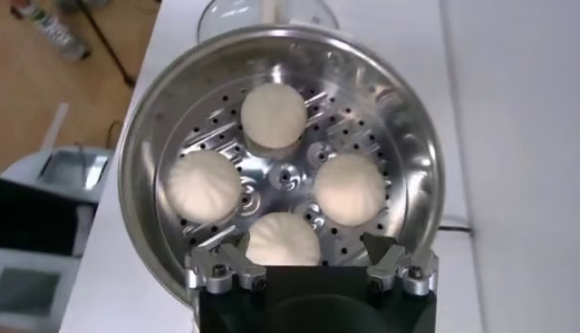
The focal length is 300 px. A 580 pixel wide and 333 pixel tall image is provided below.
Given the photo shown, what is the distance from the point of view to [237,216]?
0.324m

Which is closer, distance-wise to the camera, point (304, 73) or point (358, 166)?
point (358, 166)

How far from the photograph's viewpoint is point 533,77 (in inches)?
15.73

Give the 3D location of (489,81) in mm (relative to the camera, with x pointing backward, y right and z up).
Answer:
(-490, 328, 143)

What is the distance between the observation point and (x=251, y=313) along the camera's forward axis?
5.08 inches

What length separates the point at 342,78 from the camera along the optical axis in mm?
365

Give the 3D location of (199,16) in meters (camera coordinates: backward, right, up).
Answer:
(-0.596, -0.189, 0.306)

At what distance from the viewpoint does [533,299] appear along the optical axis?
14.31 inches

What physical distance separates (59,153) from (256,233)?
1.074 m

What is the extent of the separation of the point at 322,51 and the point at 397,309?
28.6 centimetres

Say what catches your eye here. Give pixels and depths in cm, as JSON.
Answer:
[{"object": "basket", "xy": [412, 154], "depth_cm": 31.5}]

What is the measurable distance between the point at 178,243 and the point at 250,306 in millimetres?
200

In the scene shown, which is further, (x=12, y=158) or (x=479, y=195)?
(x=12, y=158)

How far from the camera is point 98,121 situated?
1.332 meters

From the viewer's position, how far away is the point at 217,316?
0.421 feet

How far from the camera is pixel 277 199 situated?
0.333 metres

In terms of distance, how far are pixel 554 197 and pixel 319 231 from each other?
0.934 ft
